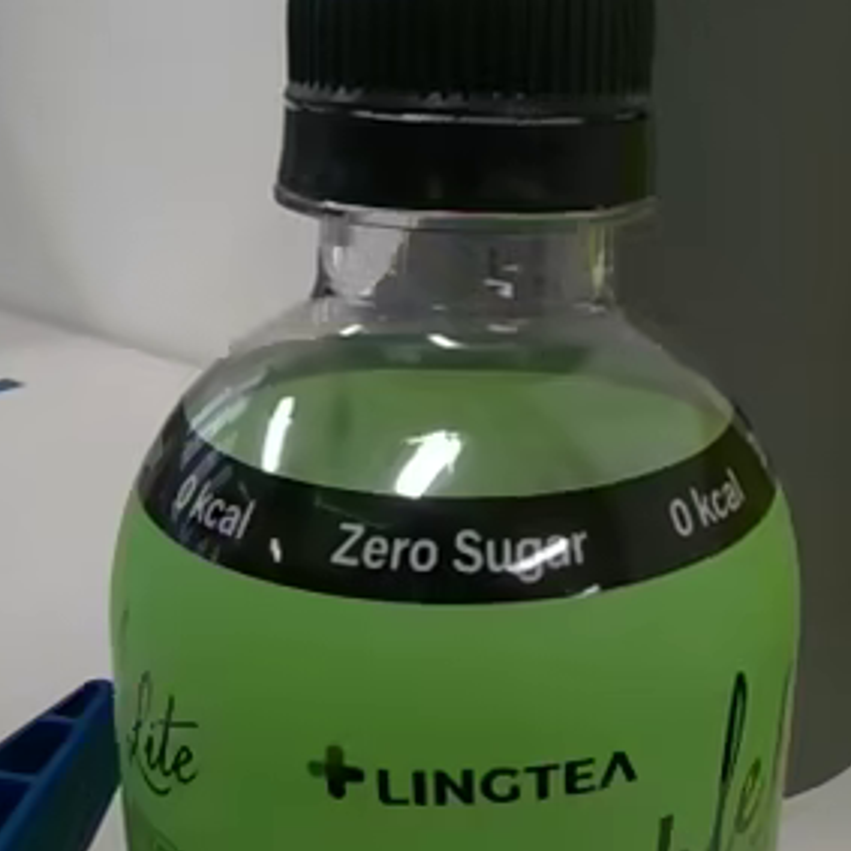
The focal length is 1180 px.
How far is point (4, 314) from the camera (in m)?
0.76
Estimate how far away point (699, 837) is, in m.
0.09
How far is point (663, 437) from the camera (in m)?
0.09
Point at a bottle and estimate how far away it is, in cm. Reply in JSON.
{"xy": [461, 750], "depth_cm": 8.2}
